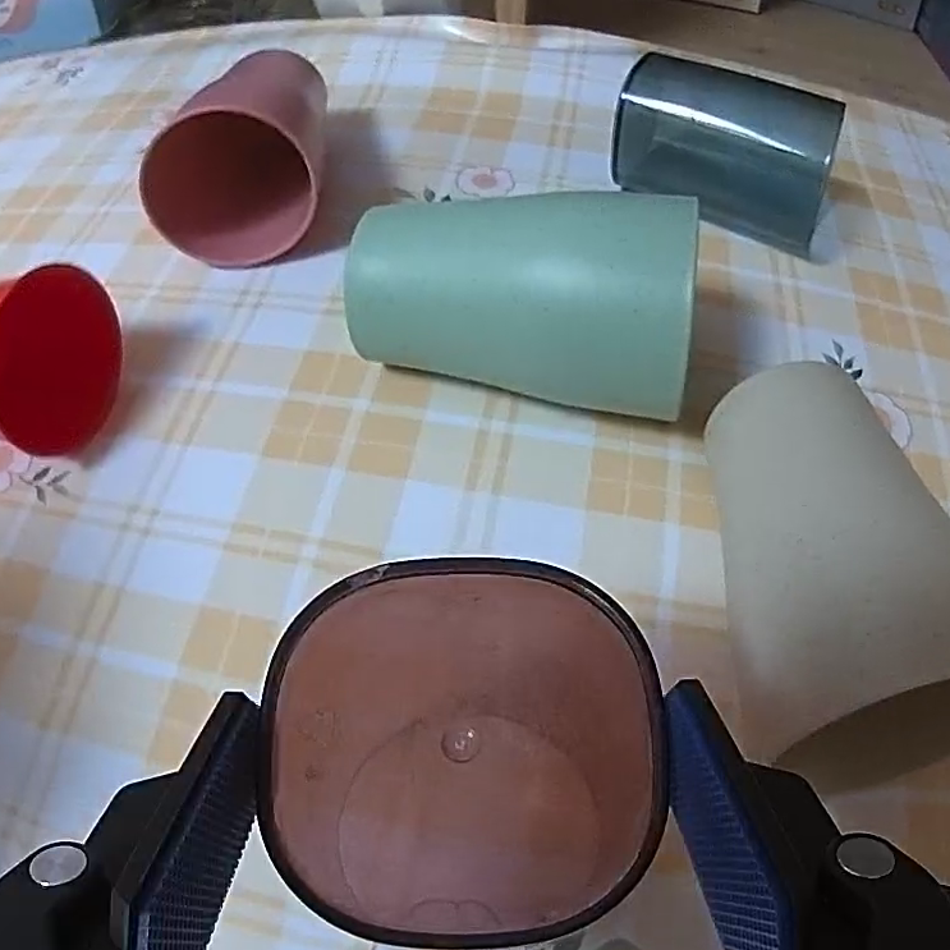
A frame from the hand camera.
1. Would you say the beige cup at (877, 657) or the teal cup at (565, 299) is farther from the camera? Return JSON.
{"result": "teal cup"}
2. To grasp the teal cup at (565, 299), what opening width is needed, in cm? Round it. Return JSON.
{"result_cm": 6}
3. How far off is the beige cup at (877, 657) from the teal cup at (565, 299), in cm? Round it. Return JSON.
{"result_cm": 13}
